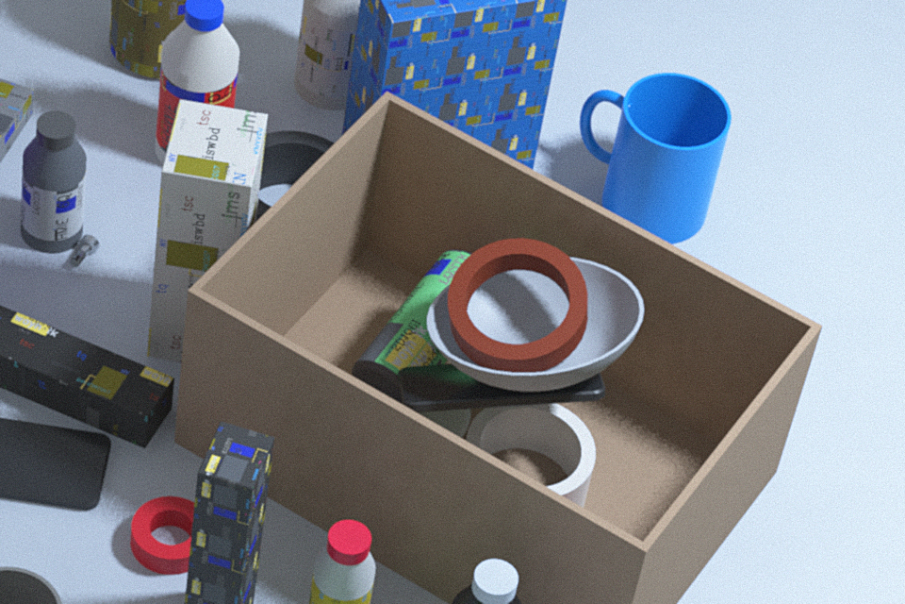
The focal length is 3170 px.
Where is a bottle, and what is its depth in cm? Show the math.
Position in the image: (53, 186)
Endpoints: (22, 180), (85, 183)
Size in pixels = sqrt((85 - 22)**2 + (183 - 180)**2) = 63 px
Physical size ~ 4.8 cm
Distance from the camera = focal length * physical size / size in pixels = 3170 * 4.8 / 63 = 241.5 cm
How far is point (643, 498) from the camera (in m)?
2.386
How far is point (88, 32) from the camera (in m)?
2.654
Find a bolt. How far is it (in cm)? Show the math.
Position in the image: (85, 249)
Endpoints: (70, 262), (95, 238)
Size in pixels = sqrt((95 - 70)**2 + (262 - 238)**2) = 35 px
Physical size ~ 2.8 cm
Distance from the camera = focal length * physical size / size in pixels = 3170 * 2.8 / 35 = 253.6 cm
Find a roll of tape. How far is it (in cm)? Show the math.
Position in the image: (516, 260)
Endpoints: (448, 305), (587, 305)
Size in pixels = 587 - 448 = 139 px
Physical size ~ 10.1 cm
Distance from the camera = focal length * physical size / size in pixels = 3170 * 10.1 / 139 = 230.3 cm
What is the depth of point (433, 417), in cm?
240.6
